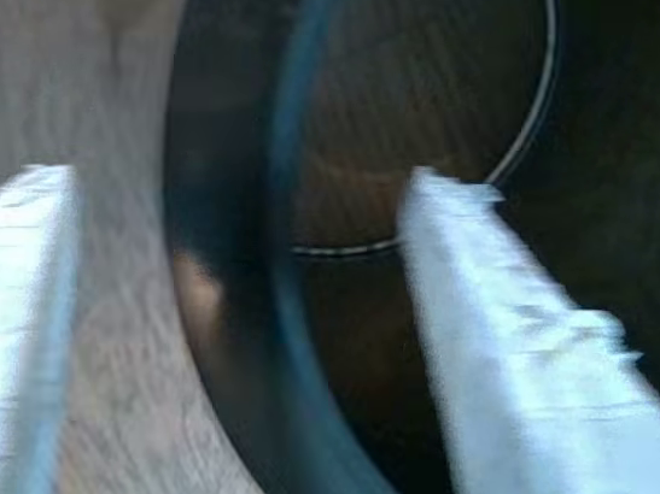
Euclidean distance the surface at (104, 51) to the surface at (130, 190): 8.0cm
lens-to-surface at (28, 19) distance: 40.5cm
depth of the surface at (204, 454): 48.0cm
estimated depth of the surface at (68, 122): 42.1cm
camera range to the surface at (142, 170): 43.5cm
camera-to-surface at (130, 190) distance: 43.6cm
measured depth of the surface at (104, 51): 41.7cm
